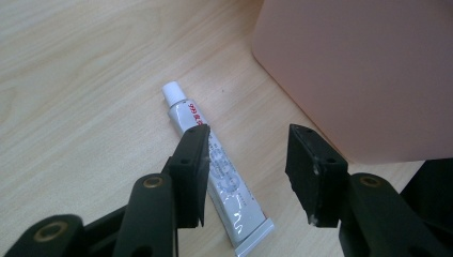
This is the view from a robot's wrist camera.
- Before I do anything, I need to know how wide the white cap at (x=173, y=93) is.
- 1.3 centimeters
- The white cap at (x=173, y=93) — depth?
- 17.0 centimeters
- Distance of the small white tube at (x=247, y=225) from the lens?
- 16.0 centimeters
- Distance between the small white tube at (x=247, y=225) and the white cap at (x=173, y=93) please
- 10.7 centimeters
